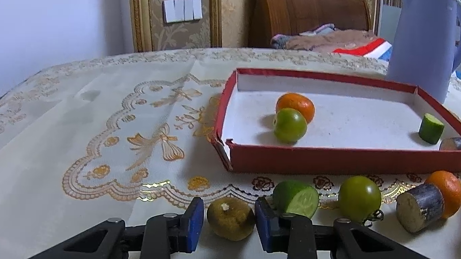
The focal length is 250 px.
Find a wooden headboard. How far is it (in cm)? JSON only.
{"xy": [294, 2], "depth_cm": 125.4}
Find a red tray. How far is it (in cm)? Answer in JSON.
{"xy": [363, 127], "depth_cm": 28.3}
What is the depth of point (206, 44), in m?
1.043
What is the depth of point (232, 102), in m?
0.317
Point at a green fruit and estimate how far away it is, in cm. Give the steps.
Location: (288, 124)
Endpoints: (278, 112), (299, 138)
Span in the image = sqrt((299 - 278)**2 + (138 - 112)**2) = 33 px
Real span ~ 3.3 cm
Depth = focal length * real span / span in the image = 250 * 3.3 / 33 = 25.0 cm
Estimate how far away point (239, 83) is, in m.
0.359
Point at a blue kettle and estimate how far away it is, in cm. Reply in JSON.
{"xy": [426, 55], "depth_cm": 35.2}
